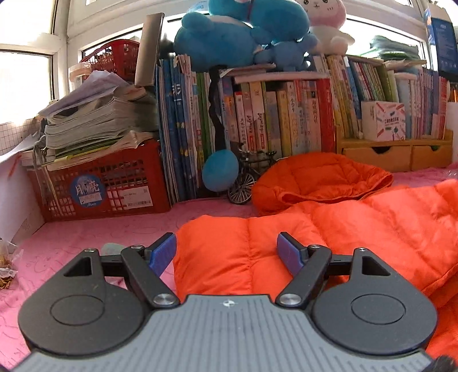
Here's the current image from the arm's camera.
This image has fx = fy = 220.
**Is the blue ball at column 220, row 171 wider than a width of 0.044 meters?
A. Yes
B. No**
A.

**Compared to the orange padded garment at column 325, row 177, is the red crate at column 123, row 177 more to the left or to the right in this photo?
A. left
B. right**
A.

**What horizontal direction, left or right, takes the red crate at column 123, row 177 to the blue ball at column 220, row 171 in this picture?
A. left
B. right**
B.

